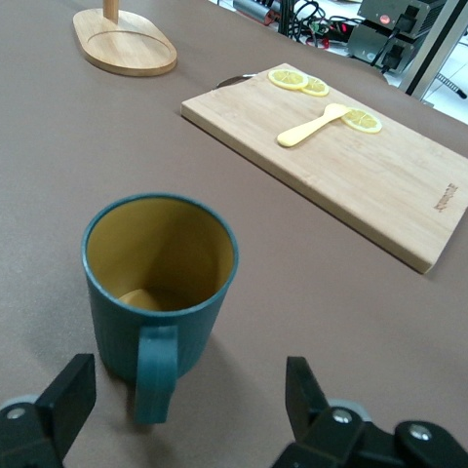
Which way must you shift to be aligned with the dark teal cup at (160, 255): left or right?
left
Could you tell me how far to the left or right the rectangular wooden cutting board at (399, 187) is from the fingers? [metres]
0.216 m to the right
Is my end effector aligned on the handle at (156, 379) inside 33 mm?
yes
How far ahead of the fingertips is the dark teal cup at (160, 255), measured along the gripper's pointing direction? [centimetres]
10.4 cm
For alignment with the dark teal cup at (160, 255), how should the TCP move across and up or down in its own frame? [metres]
0.028 m to the left, 0.041 m up
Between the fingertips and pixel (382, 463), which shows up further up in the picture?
the fingertips
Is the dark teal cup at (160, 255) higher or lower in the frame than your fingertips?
higher
